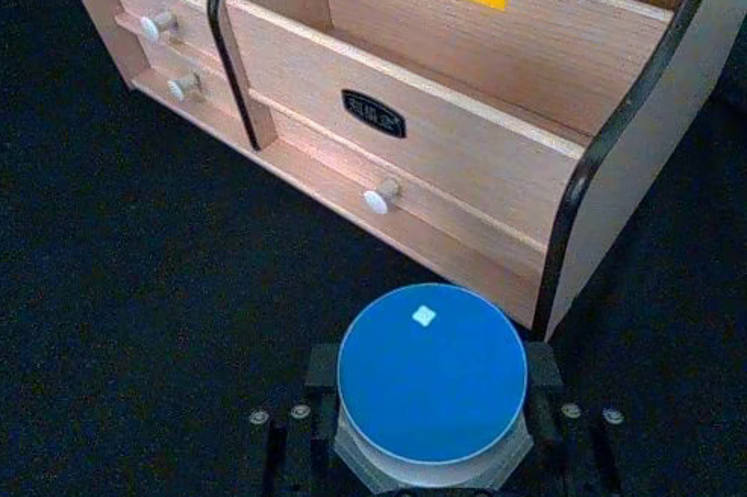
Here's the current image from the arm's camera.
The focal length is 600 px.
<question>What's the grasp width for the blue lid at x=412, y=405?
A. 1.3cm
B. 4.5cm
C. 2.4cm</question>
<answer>B</answer>
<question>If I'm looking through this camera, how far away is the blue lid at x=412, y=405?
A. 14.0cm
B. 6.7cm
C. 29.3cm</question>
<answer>A</answer>
